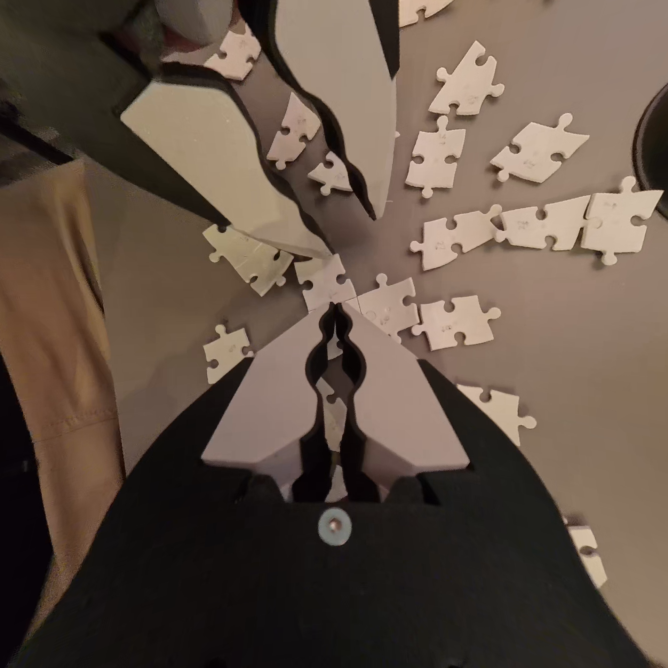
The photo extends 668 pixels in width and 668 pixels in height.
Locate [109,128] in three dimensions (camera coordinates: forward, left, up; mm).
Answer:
(73, 59, 53)

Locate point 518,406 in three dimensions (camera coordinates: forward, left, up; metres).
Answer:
(0.137, -0.090, -0.036)

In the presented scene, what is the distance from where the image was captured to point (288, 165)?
6.53 inches

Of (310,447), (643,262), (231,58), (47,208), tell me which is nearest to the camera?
(310,447)

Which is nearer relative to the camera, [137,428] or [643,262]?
[643,262]

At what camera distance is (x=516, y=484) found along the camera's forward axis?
60 mm

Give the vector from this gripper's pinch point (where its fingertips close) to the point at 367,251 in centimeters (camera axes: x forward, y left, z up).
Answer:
(0.2, -1.8, 3.1)

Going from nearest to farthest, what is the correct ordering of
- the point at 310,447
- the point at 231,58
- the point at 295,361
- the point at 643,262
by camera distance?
the point at 310,447
the point at 295,361
the point at 643,262
the point at 231,58

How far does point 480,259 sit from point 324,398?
0.109 metres

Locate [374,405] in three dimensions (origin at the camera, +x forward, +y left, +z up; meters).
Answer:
(0.078, -0.011, -0.020)

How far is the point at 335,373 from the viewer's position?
15.4cm

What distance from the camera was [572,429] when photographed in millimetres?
132

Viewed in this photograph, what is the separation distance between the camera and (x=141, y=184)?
84 millimetres

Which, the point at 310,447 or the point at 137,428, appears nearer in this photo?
the point at 310,447

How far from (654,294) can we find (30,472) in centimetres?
36.4

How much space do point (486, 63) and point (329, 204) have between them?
10.6 centimetres

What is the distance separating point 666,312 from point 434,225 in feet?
0.364

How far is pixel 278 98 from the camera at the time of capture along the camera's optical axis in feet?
0.554

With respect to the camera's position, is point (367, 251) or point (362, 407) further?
point (367, 251)

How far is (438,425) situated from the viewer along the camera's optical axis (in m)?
0.073

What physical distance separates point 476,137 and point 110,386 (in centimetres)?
28.9

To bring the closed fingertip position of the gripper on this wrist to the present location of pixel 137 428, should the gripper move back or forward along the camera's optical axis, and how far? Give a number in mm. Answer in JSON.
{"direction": "forward", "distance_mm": 23}

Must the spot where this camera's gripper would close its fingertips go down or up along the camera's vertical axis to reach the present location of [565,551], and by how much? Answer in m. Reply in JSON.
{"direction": "down", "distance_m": 0.054}

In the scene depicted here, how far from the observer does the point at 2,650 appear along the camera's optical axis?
0.173 metres

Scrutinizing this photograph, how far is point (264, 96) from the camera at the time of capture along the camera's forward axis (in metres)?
0.170

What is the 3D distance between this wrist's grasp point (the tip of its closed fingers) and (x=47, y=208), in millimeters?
246

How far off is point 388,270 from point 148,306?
0.152 metres
